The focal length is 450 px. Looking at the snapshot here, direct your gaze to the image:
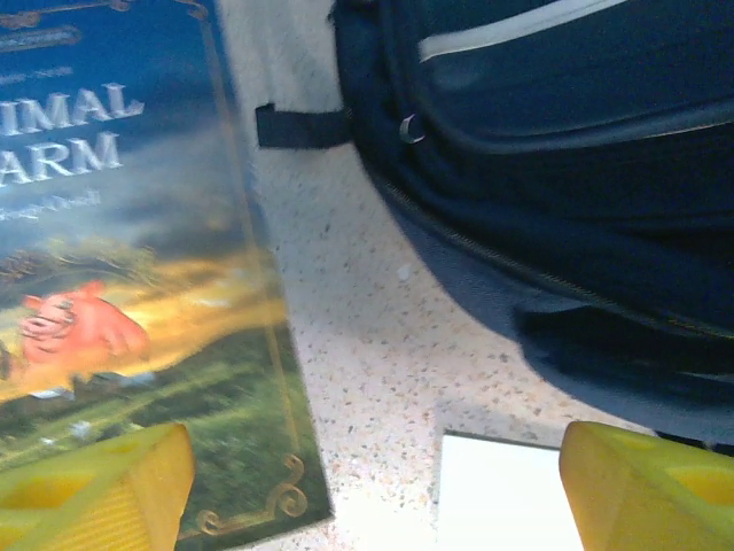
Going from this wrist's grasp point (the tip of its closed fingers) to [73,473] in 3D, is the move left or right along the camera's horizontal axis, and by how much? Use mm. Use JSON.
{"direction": "left", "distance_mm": 48}

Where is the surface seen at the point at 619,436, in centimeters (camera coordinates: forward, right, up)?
(8.2, 4.6, -2.9)

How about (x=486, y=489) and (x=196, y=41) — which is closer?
(x=196, y=41)

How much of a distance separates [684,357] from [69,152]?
0.703ft

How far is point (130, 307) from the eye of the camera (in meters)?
0.147

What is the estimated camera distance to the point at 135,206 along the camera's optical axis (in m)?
0.153

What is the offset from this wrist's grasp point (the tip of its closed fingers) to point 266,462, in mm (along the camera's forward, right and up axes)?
(46, -33, -22)

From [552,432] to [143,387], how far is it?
175 mm

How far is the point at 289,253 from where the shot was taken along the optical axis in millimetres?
303

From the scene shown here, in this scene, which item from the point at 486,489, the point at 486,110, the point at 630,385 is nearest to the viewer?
the point at 630,385

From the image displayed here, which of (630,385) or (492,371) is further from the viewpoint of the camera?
(492,371)

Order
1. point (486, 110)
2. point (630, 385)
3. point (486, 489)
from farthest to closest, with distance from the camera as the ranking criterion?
point (486, 489) → point (486, 110) → point (630, 385)

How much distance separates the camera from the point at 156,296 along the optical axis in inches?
5.82

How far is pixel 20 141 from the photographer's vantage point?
0.157m

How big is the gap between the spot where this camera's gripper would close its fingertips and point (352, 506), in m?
0.180

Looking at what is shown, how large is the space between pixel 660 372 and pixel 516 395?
0.088 metres

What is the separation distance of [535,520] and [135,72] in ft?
0.816

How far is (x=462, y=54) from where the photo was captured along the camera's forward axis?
18.2 centimetres

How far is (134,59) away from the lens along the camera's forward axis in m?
0.162

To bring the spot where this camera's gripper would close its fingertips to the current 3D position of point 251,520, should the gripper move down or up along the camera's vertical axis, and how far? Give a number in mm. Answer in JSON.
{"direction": "down", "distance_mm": 39}

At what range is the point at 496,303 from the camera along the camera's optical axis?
0.173 meters

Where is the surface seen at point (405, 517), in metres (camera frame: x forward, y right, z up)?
(0.233, 0.019, -0.124)

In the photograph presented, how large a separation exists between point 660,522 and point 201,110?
16.8 cm

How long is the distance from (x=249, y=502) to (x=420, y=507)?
123 mm

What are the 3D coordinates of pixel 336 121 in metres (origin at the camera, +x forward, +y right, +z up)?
(0.298, -0.021, 0.106)

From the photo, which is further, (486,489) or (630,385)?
(486,489)

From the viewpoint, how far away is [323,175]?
0.301 meters
